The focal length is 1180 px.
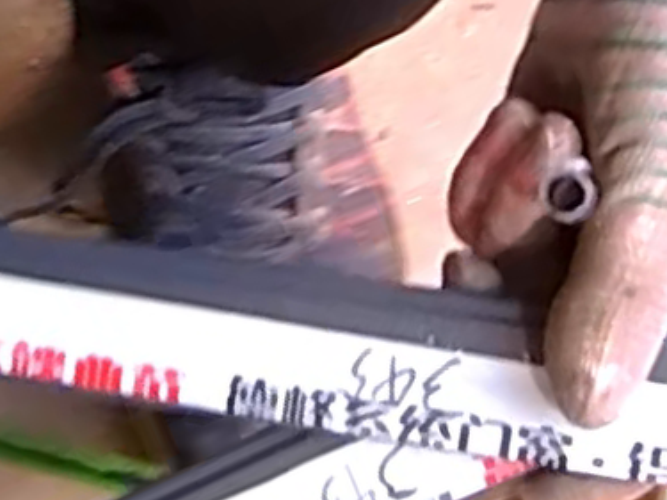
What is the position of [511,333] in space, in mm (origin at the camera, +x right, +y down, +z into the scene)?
(46, 22, 300)

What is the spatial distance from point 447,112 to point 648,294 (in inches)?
10.11

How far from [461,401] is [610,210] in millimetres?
62

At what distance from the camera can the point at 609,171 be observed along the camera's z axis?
289 millimetres

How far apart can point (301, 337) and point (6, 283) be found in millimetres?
82

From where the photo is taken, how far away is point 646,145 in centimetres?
28.7

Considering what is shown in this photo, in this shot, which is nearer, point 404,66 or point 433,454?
point 433,454

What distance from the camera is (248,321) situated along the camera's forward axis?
12.18 inches

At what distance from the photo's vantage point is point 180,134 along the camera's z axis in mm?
426

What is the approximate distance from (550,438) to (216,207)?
172 millimetres

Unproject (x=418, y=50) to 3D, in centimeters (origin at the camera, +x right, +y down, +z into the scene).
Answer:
(3.9, -9.0, 53.8)

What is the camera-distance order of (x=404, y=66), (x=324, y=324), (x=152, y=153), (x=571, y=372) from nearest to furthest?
(x=571, y=372)
(x=324, y=324)
(x=152, y=153)
(x=404, y=66)

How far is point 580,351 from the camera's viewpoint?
0.280 m

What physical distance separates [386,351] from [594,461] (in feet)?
0.199

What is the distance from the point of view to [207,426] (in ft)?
1.378

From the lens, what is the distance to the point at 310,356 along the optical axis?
30.8 cm

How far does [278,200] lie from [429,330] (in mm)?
145

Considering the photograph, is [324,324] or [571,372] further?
[324,324]

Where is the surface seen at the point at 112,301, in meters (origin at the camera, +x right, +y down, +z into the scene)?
(-0.059, 0.014, 0.316)

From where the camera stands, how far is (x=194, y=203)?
42.5 cm

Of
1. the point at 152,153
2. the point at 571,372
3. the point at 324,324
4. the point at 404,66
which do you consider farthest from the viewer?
the point at 404,66

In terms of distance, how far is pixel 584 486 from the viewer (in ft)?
0.977

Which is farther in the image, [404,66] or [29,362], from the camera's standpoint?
[404,66]
